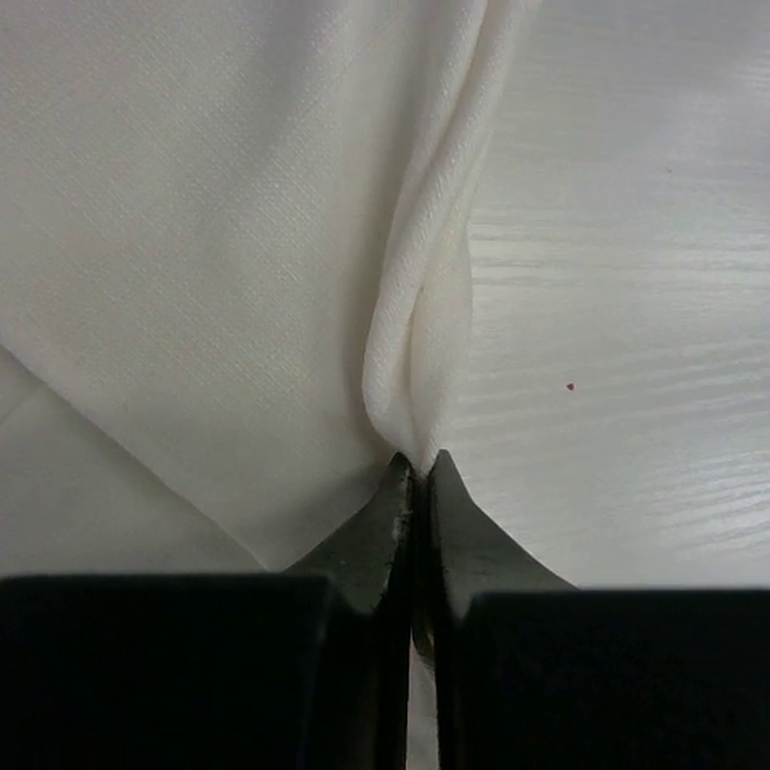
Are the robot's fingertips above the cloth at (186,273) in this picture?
No.
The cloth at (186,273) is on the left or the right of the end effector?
Left.
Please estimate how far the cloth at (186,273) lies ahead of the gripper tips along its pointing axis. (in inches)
1.2 inches.
